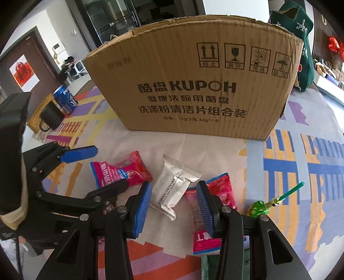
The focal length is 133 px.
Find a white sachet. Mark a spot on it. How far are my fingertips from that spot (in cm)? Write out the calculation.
Where the fingertips would meet: pixel (175, 184), depth ≈ 12.9 cm
White sachet: pixel (172, 190), depth ≈ 13.2 cm
Forward = object depth - fingertip depth = 13.2 - 12.9 = 0.3 cm
Right of the fingertips ≈ -0.3 cm
Down from the fingertips ≈ 0.6 cm
Total distance = √(forward² + right² + down²) = √(0.3² + (-0.3)² + 0.6²) = 0.7 cm
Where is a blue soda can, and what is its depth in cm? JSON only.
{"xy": [65, 101], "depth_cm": 32.5}
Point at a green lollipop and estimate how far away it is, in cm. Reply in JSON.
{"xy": [262, 207], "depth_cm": 10.0}
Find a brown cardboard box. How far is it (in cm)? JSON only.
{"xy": [193, 86], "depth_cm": 11.6}
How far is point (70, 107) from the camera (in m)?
0.350
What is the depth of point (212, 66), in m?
0.091
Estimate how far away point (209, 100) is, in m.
0.126
